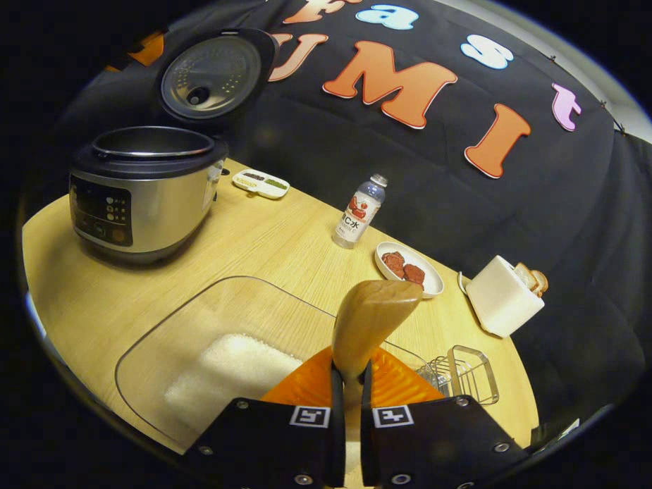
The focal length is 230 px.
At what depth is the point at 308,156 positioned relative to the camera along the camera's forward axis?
70.7 cm

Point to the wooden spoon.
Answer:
(369,316)

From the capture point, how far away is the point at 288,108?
63.7 cm

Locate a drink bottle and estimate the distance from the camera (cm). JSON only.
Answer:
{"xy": [358, 212], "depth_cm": 46.5}

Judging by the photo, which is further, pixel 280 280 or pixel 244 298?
pixel 280 280

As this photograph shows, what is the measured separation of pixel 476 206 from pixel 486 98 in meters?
0.43

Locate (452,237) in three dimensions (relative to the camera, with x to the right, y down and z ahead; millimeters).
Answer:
(431, -30, 684)

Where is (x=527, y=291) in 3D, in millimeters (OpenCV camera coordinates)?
(446, 120, 344)

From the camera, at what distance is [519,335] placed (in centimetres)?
58.3

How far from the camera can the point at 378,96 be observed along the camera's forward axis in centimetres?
53.9

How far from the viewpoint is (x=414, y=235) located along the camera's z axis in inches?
28.61

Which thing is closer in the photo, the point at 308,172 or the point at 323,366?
the point at 323,366

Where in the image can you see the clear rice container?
(178,320)

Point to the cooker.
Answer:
(140, 193)

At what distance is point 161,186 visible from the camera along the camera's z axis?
0.18 m

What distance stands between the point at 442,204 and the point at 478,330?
449mm

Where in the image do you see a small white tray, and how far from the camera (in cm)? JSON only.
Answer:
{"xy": [261, 182], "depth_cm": 63.2}

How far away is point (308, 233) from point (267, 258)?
15.6 cm

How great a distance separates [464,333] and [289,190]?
673 millimetres

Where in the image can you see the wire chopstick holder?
(463, 373)

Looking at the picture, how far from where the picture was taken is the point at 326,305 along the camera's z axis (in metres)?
0.33

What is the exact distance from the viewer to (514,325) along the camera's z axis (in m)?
0.37

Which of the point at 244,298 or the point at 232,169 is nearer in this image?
the point at 244,298
